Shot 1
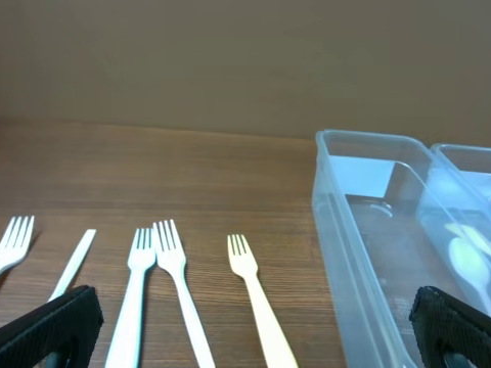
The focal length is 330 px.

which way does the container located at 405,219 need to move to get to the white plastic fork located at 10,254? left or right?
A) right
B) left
B) left
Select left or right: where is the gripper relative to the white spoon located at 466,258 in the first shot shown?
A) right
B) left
B) left
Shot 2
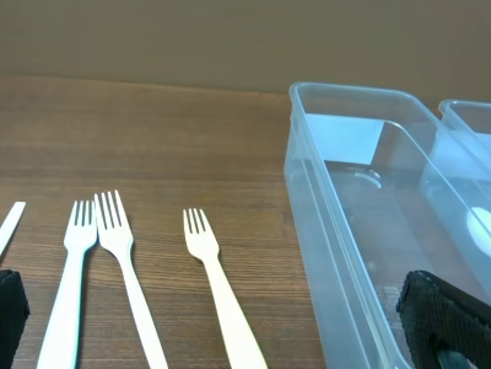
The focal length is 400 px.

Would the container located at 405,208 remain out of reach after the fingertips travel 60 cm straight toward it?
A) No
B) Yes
A) No
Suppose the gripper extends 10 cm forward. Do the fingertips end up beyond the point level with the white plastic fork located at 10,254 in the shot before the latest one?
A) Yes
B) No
B) No
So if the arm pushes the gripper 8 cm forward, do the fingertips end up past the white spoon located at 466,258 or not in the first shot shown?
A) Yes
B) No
B) No
